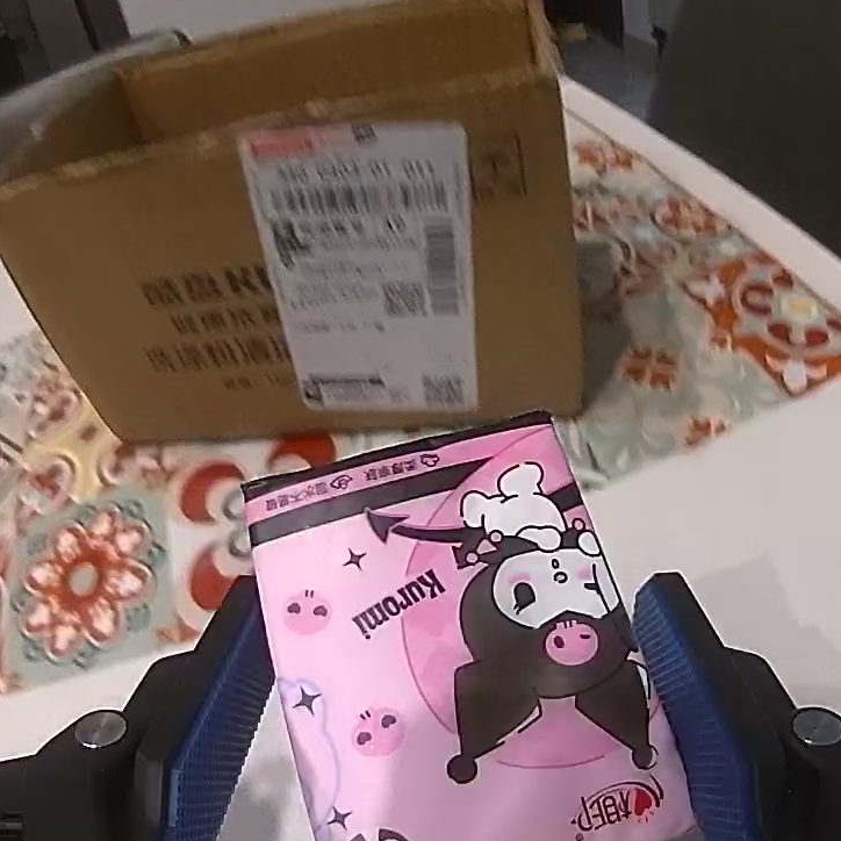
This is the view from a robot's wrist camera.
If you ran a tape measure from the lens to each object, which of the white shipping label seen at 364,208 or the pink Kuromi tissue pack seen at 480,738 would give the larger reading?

the white shipping label

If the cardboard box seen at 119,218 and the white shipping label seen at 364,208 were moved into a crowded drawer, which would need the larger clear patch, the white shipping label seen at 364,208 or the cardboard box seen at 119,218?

the cardboard box

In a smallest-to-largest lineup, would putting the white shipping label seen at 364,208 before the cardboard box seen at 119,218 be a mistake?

no

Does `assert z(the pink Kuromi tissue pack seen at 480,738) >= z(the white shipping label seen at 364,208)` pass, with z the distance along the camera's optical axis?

no

